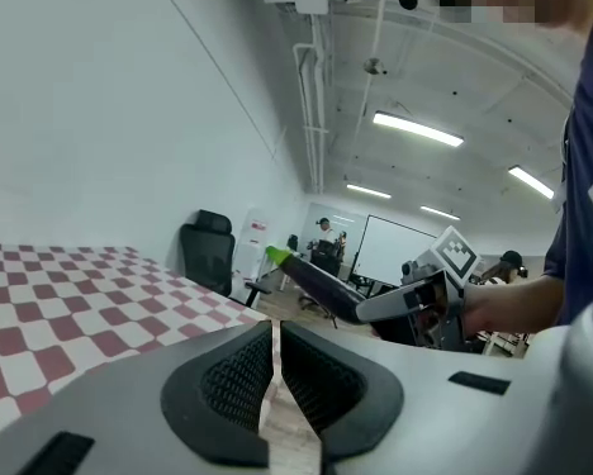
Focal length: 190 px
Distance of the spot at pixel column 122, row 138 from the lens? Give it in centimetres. approximately 62.8 cm
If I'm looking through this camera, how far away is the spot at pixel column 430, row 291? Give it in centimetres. approximately 22.0 cm
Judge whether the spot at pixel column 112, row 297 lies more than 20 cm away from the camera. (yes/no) yes
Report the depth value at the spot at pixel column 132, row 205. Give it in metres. approximately 0.818 m
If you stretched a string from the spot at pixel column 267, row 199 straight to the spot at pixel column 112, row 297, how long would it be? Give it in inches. approximately 101.8 in
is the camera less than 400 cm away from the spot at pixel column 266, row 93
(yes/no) yes
